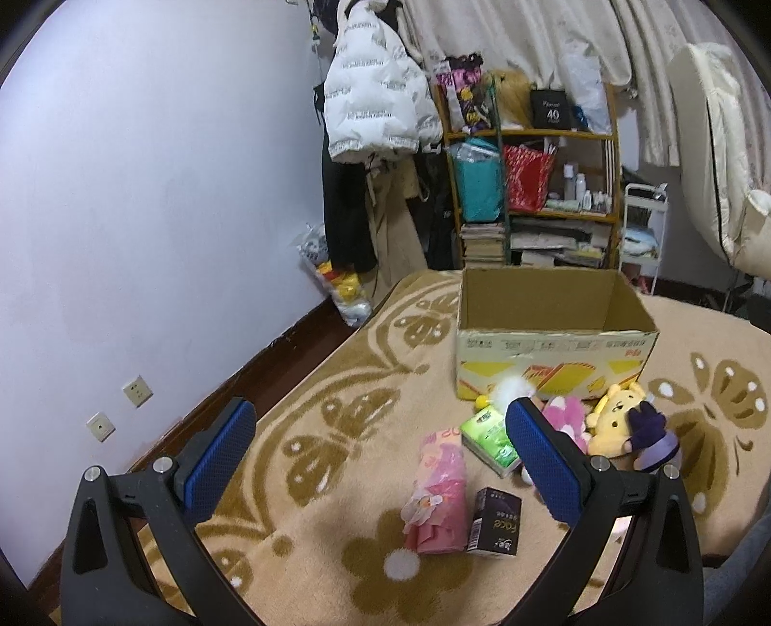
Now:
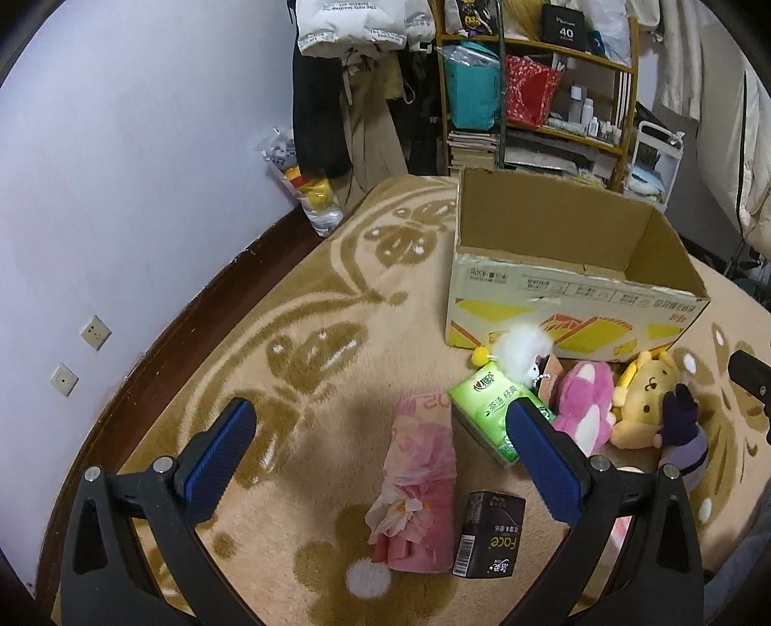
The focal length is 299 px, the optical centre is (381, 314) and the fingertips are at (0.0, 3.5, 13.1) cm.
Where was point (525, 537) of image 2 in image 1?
[525, 528]
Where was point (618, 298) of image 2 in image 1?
[574, 346]
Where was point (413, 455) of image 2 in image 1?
[435, 467]
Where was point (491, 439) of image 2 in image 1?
[490, 454]
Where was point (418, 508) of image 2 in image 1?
[440, 501]
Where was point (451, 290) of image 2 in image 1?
[457, 357]
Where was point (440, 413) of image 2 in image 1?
[453, 439]
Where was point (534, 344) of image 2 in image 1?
[519, 388]
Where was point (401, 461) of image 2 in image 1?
[426, 472]
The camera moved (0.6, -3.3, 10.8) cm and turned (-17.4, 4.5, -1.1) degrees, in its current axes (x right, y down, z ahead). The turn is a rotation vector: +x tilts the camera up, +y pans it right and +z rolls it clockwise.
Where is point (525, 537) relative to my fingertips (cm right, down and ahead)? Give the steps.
Match in image 1: (525, 528)
Lens distortion: noticeable, but triangulation still works here
With the camera's turn undone = (525, 528) rotated by (17.4, -4.5, 1.1) degrees = (476, 410)
Parallax in y = 410 - 537 = -127 px
Pixels from centre = 410 - 314 = 96 px
Depth = (focal length · move down - pixels from centre · move ahead) / parallax = (299 · (-3.3) - 96 · 10.8) / (-127) = (-986.7 - 1036.8) / (-127) = -2023.5 / (-127) = 15.9 cm
Right of the camera ≈ 11.0 cm
Down from the camera ≈ 17.0 cm
From the fingertips = (right, down, depth) - fingertips = (11.0, 17.0, 15.9) - (0.0, 3.5, 13.1) = (11.0, 13.5, 2.8) cm
Between the fingers? no
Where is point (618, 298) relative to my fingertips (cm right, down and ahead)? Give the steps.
Match in image 1: (574, 346)
Lens distortion: too large to triangulate
Depth ≈ 16.8 cm
Right of the camera ≈ 17.4 cm
Down from the camera ≈ -1.2 cm
From the fingertips = (right, down, depth) - fingertips = (17.4, -1.2, 16.8) - (0.0, 3.5, 13.1) = (17.4, -4.7, 3.7) cm
Between the fingers? no
